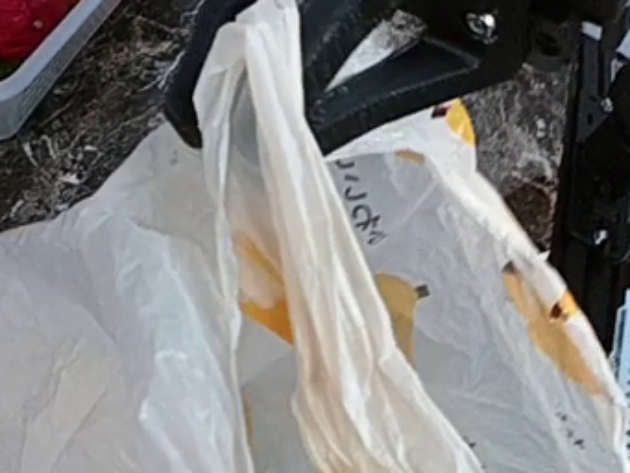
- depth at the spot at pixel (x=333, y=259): 11.2 centimeters
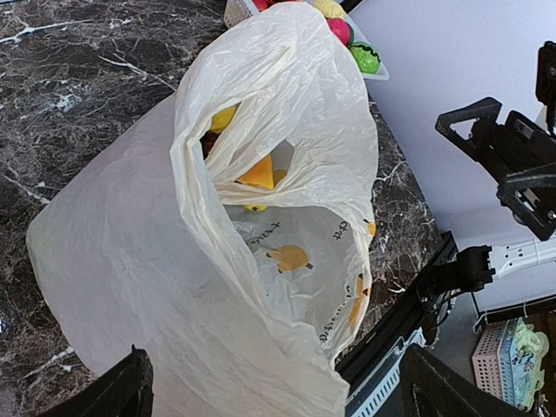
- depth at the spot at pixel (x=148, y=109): 35.3 centimeters
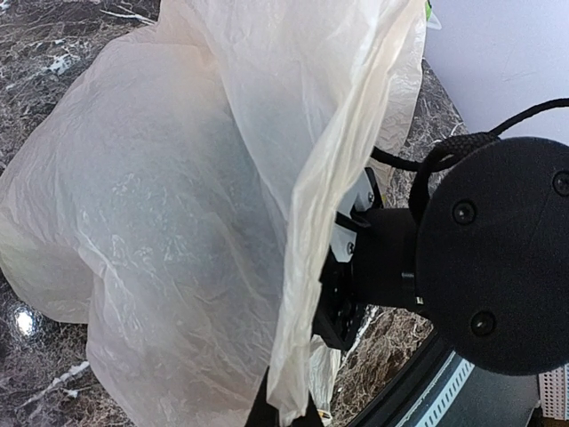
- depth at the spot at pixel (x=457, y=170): 6.6 centimeters
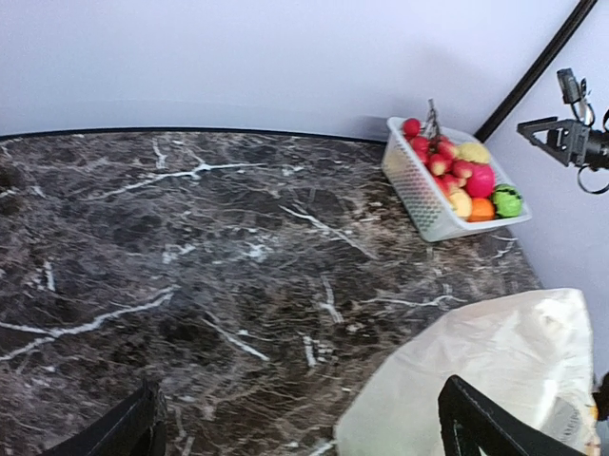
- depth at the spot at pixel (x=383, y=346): 40.9 centimeters
